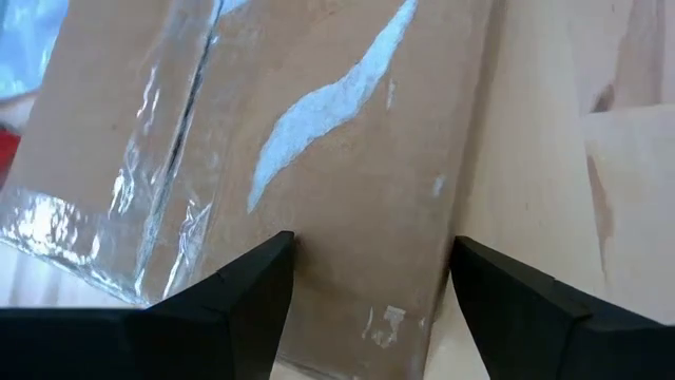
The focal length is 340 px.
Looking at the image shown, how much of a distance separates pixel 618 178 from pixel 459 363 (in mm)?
110

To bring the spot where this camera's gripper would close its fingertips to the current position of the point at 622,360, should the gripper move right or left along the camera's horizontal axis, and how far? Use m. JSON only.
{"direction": "right", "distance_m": 0.030}

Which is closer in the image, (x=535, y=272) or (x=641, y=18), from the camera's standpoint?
(x=535, y=272)

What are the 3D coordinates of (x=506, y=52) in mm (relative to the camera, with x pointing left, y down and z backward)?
(-86, -73, -176)

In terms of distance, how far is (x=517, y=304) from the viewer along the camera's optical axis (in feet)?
0.233

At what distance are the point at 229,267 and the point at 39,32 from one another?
1.367 ft

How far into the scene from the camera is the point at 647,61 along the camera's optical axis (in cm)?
15.4

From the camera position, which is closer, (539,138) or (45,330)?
(45,330)

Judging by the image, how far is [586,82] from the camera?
6.34 inches

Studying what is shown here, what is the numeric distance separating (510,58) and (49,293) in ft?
1.190

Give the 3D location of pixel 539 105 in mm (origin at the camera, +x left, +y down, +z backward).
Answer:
(-98, -43, -167)

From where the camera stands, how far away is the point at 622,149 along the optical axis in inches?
5.96

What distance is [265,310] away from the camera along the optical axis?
7.8 cm

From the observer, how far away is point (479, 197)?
0.169 m

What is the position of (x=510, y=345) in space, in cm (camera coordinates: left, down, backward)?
(-3.7, 3.3, -7.4)

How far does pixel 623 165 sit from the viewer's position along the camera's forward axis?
0.150m

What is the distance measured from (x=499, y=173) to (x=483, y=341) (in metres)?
0.104

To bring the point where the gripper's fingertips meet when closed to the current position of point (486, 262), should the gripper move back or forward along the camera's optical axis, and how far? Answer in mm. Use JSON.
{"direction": "back", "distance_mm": 26}

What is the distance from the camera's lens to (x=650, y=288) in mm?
139

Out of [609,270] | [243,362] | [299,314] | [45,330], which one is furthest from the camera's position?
[609,270]

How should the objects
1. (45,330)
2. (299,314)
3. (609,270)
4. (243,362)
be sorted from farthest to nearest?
(609,270), (299,314), (243,362), (45,330)

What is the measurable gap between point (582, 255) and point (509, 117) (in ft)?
0.237

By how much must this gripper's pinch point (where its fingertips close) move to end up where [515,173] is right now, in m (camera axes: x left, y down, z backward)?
(-0.075, -0.029, -0.056)

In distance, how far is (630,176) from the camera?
0.487 ft

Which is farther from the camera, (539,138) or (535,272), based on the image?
(539,138)

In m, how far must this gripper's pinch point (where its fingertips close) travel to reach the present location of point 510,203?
0.091

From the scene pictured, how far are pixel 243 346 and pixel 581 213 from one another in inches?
6.12
